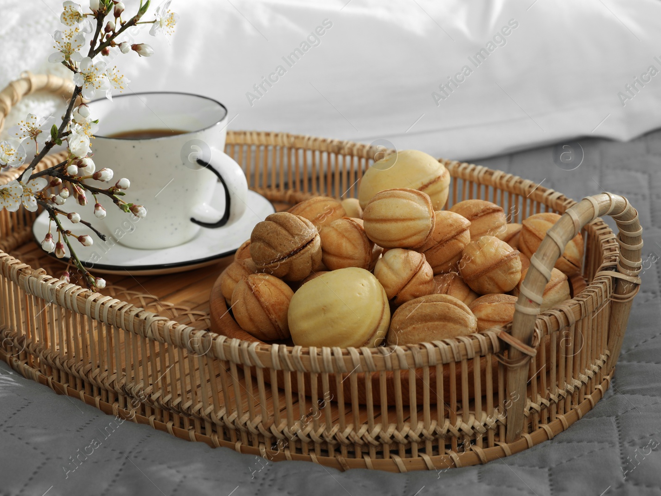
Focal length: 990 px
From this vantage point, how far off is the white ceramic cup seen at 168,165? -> Approximately 62.5 centimetres.
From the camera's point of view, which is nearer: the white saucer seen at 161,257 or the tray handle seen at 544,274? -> Should be the tray handle.
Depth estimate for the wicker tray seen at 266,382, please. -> Somewhere near 54.0 centimetres.
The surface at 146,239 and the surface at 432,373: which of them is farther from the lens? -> The more distant is the surface at 146,239.
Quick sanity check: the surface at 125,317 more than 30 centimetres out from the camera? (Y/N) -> Y.
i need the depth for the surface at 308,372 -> The camera is 48.8 centimetres from the surface at 308,372.
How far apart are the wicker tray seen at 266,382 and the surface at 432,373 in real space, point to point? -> Just about 9.6 centimetres.
